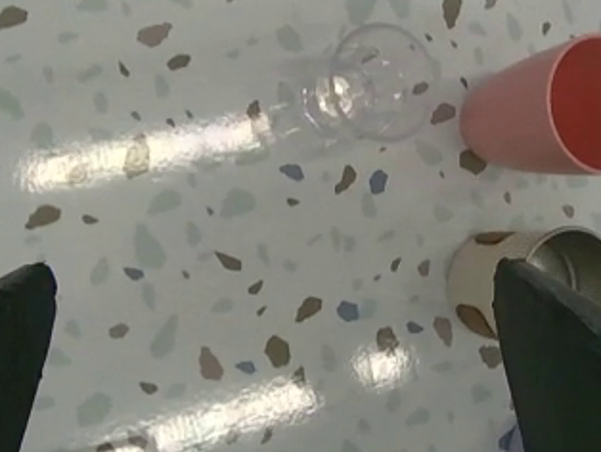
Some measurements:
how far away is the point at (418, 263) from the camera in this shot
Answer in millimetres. 477
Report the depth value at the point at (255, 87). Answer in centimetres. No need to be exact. 44
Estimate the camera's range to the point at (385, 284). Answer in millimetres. 469
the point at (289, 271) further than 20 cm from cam yes
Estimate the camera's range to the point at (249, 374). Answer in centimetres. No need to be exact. 44
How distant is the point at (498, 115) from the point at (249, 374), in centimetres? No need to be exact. 21
